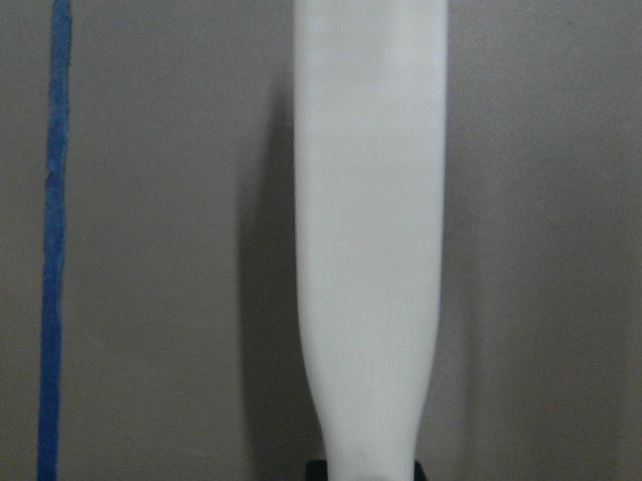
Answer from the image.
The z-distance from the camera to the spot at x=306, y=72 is 12.0 centimeters.
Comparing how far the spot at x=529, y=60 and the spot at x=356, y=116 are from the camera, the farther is the spot at x=529, y=60.
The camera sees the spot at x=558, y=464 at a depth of 22.0 centimeters.
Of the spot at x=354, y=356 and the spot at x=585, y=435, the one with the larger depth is the spot at x=585, y=435.
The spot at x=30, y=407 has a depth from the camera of 21.9 centimeters.
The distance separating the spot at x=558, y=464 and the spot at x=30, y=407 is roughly 25.2 centimeters.
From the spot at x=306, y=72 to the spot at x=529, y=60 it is 14.3 centimeters.
